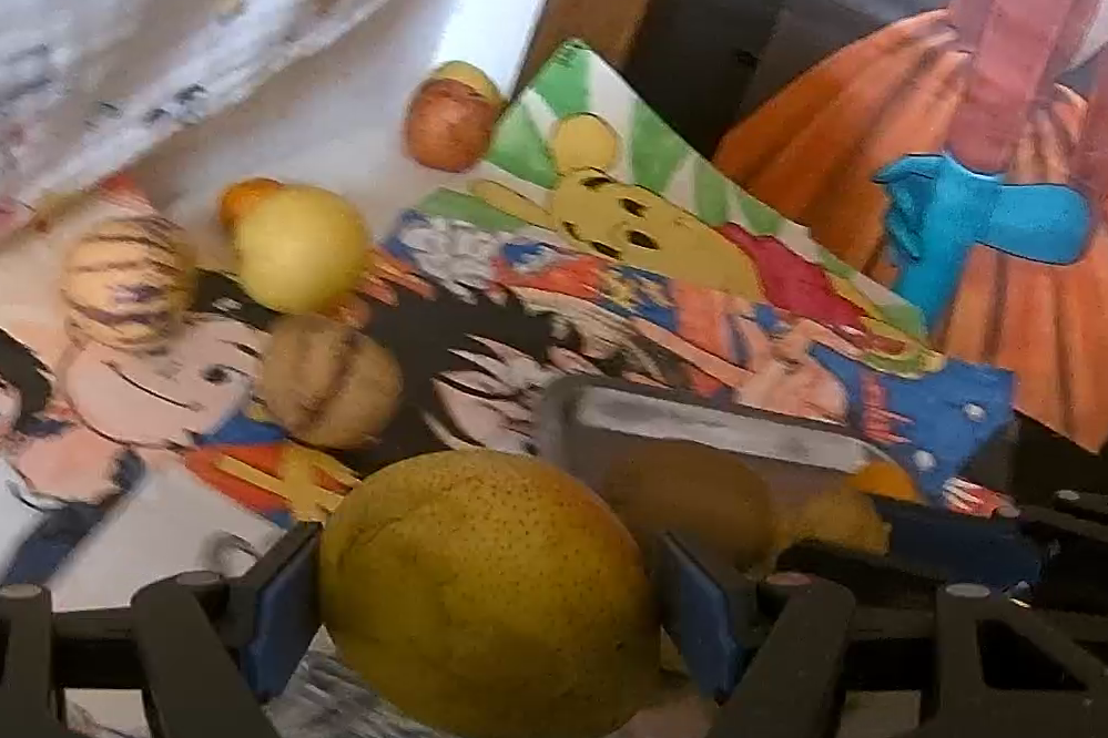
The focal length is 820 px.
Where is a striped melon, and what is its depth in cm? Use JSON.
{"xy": [129, 284], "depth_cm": 26.9}
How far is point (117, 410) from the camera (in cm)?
26.8
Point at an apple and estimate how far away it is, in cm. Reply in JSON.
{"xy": [448, 123], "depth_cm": 53.8}
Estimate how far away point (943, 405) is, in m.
0.417
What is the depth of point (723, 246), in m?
0.605
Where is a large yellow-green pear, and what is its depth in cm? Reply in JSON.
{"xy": [487, 594], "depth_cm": 11.9}
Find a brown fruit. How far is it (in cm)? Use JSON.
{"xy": [692, 500], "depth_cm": 27.2}
